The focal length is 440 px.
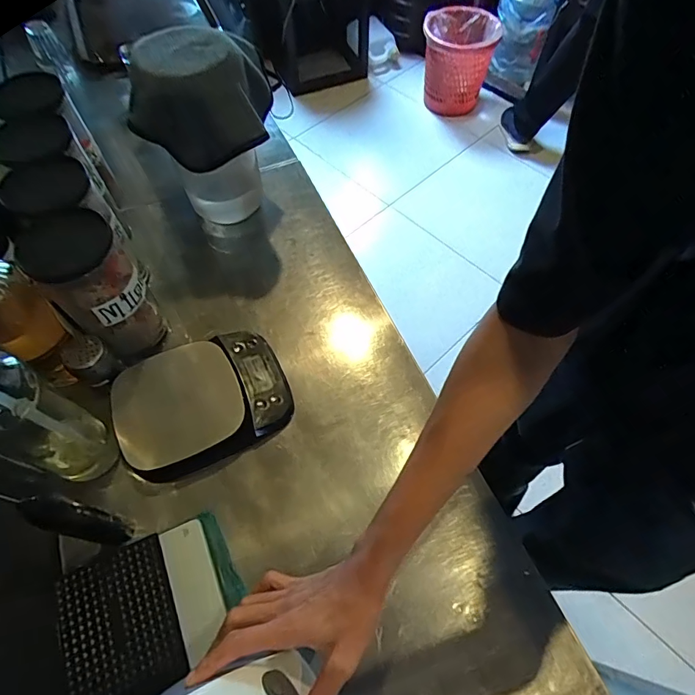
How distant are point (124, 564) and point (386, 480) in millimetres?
287

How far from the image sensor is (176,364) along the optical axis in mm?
552

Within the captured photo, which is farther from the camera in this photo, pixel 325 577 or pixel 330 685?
pixel 325 577

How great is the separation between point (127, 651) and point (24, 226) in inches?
17.44

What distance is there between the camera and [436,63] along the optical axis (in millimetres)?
1969

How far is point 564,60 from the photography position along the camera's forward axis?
1622mm

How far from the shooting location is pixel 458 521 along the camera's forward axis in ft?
1.597

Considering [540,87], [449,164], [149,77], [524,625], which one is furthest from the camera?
[449,164]

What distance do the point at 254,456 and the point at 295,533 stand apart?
0.101 m

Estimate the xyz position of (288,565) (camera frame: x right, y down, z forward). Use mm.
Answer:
(-63, 235, 470)

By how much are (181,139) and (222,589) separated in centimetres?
51.2

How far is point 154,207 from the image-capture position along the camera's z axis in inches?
28.46

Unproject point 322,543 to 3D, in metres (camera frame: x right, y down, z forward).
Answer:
(-0.028, 0.216, 0.481)

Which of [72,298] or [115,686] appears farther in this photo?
[72,298]

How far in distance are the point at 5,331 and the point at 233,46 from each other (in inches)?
16.89

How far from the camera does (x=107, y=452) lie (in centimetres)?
51.7

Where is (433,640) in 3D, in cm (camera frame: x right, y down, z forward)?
(8.5, 29.0, 43.3)

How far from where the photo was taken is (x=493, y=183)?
1.897m

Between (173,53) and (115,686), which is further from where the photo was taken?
(173,53)

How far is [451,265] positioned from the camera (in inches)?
65.70

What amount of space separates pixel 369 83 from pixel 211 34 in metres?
1.972

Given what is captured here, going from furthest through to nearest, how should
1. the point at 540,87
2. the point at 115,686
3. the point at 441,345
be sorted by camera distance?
the point at 540,87 → the point at 441,345 → the point at 115,686

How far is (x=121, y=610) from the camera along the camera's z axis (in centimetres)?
42.2
